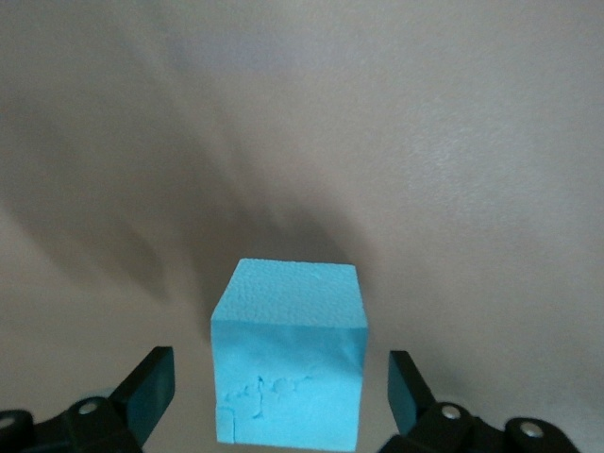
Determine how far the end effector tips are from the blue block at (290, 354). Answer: Around 1.6 inches
